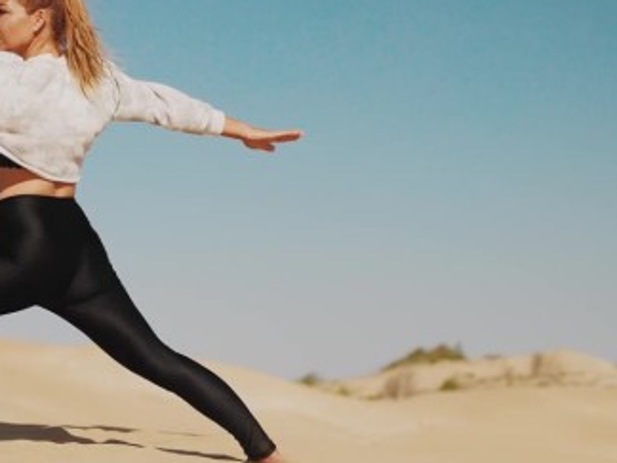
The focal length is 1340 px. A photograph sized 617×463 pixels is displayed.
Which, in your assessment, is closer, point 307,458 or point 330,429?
point 307,458

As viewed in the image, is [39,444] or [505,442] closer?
[39,444]

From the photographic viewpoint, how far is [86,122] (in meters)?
5.70

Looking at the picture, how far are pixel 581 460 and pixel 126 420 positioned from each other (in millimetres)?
3280

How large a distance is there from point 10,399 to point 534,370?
36.7 feet

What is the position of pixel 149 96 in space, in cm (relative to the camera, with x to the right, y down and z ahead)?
(-73, -62, 609)

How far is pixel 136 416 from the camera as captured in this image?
9953 millimetres

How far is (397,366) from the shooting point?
21271 millimetres

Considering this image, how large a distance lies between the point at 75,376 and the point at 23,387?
806 millimetres

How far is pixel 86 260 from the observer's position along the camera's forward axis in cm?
584

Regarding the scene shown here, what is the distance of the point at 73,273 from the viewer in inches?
228

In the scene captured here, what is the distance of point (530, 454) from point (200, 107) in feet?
15.8

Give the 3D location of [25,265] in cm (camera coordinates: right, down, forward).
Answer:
(-120, 15, 562)

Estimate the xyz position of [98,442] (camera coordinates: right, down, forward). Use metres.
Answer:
(-1.02, 1.03, 6.45)

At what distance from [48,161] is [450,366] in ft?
49.2

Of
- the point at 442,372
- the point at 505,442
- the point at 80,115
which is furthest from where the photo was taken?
the point at 442,372

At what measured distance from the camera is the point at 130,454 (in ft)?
19.4

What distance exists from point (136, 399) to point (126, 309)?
5.33m

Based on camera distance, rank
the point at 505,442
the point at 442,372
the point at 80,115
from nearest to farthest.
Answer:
the point at 80,115 < the point at 505,442 < the point at 442,372

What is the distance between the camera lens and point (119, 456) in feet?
19.0

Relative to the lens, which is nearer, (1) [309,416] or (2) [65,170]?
(2) [65,170]

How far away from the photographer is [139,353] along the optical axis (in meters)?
5.92

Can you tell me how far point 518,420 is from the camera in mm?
11889
